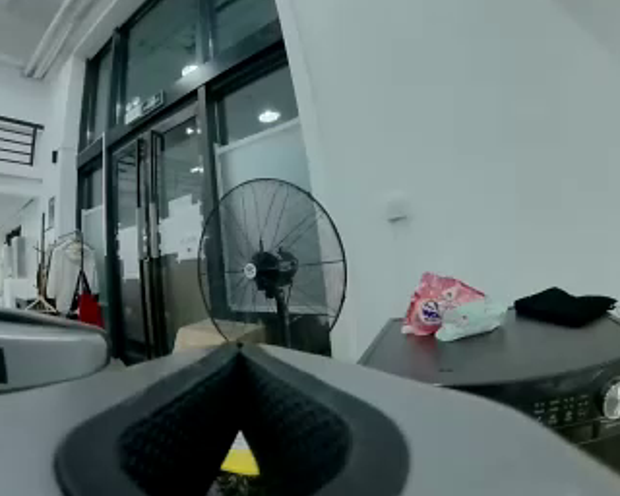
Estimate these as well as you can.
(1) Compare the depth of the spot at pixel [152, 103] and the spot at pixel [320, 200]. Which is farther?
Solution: the spot at pixel [152, 103]
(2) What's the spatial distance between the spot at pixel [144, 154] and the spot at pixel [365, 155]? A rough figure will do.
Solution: 2.2 m
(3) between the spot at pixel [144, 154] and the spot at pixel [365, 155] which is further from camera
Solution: the spot at pixel [144, 154]
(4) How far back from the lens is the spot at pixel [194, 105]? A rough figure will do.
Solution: 2.2 m
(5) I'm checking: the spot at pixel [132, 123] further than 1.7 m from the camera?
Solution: yes
